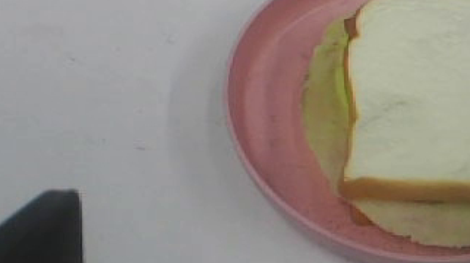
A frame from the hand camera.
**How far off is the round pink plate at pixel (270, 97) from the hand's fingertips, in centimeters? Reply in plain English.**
That's about 30.8 cm.

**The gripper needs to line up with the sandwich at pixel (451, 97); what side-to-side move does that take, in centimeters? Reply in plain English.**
Estimate: 8.5 cm to the right.

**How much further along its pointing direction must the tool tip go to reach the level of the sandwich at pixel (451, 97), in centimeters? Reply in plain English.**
24.0 cm.

